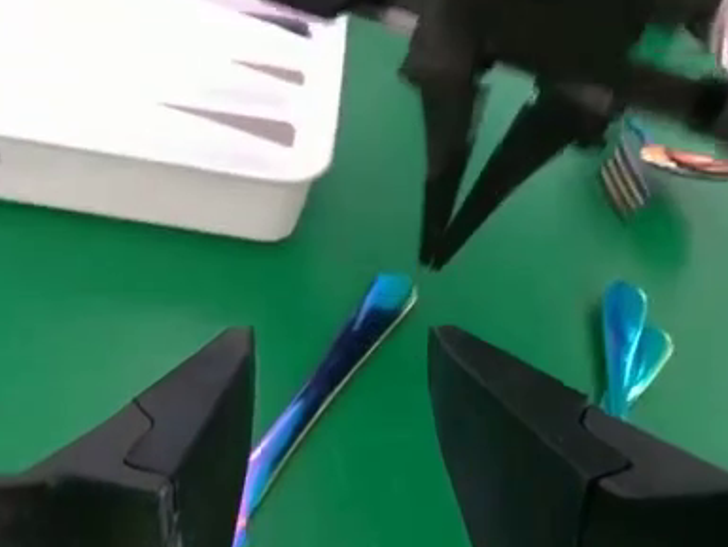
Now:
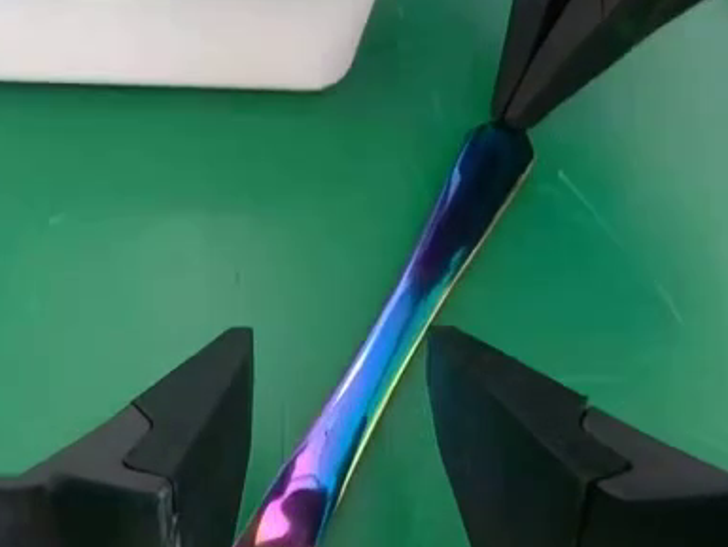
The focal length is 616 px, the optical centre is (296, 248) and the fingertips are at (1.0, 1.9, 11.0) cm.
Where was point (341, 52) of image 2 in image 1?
[284, 219]
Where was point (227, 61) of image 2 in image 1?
[206, 216]
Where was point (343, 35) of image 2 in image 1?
[285, 209]
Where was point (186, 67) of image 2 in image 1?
[173, 215]
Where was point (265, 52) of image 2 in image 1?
[232, 214]
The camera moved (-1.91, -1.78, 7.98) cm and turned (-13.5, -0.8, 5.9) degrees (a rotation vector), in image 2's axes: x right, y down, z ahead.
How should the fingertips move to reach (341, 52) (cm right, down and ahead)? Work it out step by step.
Same point in image 1: (284, 219)
Lens distortion: small
Without the rotation = (284, 219) rotated by (13.5, 0.8, -5.9) degrees = (282, 70)
Parallax in x = 282 - 341 = -59 px
Pixels from centre = 282 - 296 = -14 px
Depth = (focal length * move right - pixels from centre * move ahead) / parallax = (616 * (-1.91) - (-14) * 7.98) / (-59) = (-1176.56 - (-111.72)) / (-59) = -1064.84 / (-59) = 18.0 cm
Right of the camera = (x - centre x) * depth / focal length = (341 - 296) * 18.0 / 616 = 1.3 cm
Down from the camera = (y - centre y) * depth / focal length = (52 - 248) * 18.0 / 616 = -5.7 cm
Offset = (right, down, depth) - fingertips = (1.3, -5.7, 18.0) - (1.0, 1.9, 11.0) = (0.3, -7.6, 7.0) cm
Between the fingers? no
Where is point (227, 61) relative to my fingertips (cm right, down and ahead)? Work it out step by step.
Same point in image 1: (206, 216)
Lens distortion: small
Without the rotation = (206, 216) rotated by (13.5, 0.8, -5.9) degrees = (201, 76)
Parallax in x = 201 - 227 = -26 px
Pixels from centre = 201 - 296 = -95 px
Depth = (focal length * move right - pixels from centre * move ahead) / parallax = (616 * (-1.91) - (-95) * 7.98) / (-26) = (-1176.56 - (-758.1)) / (-26) = -418.46 / (-26) = 16.1 cm
Right of the camera = (x - centre x) * depth / focal length = (227 - 296) * 16.1 / 616 = -1.8 cm
Down from the camera = (y - centre y) * depth / focal length = (61 - 248) * 16.1 / 616 = -4.9 cm
Offset = (right, down, depth) - fingertips = (-1.8, -4.9, 16.1) - (1.0, 1.9, 11.0) = (-2.8, -6.8, 5.1) cm
Between the fingers? no
